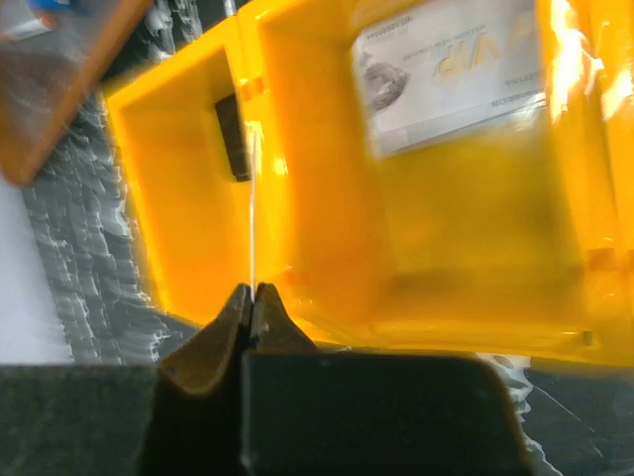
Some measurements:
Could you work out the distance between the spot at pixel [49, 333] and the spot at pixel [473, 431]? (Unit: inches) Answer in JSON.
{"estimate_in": 24}
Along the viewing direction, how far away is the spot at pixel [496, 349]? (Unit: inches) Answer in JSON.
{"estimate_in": 8}
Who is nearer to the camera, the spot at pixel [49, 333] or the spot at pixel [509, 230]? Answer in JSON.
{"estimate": "spot at pixel [509, 230]"}
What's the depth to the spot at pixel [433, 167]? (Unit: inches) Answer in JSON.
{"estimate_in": 9}
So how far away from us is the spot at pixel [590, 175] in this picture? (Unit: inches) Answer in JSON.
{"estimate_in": 5}
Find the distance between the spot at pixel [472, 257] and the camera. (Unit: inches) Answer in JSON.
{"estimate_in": 9}
